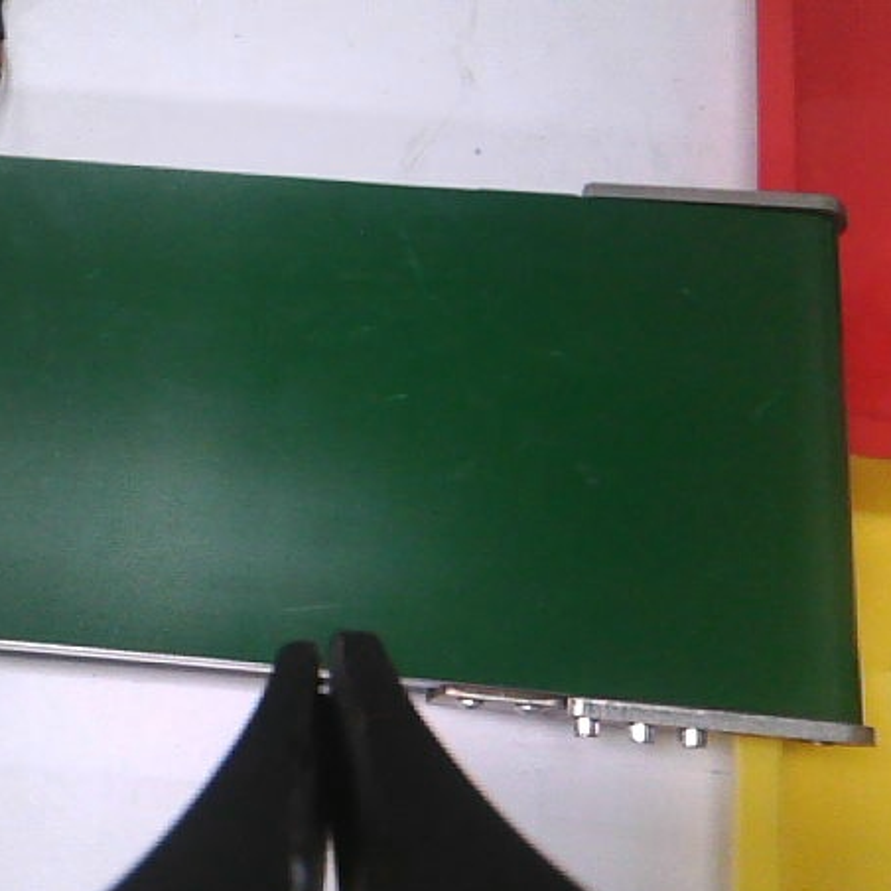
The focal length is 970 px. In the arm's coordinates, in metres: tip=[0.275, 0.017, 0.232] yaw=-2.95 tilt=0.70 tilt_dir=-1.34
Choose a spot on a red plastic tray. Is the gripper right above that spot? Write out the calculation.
Red plastic tray: at (856, 73)
Going straight down, the gripper lands at: (368, 757)
Offset right in the image ~ 0.199 m
Offset up in the image ~ 0.254 m
Image right, in the arm's axes = (cos(yaw), sin(yaw)) = (cos(-2.95), sin(-2.95)) = (-0.982, -0.190)
Image up, in the arm's axes = (-sin(yaw), cos(yaw)) = (0.190, -0.982)
Move = offset right * image right + offset up * image up = 0.199 * (-0.982, -0.190) + 0.254 * (0.190, -0.982) = (-0.147, -0.287) m
Target = tip + move = (0.275, 0.017) + (-0.147, -0.287) = (0.128, -0.270) m
Distance to move = sqrt((-0.147)**2 + (-0.287)**2) = 0.322 m
Lined up (within 0.02 m)? 0.322 >= 0.02, so no
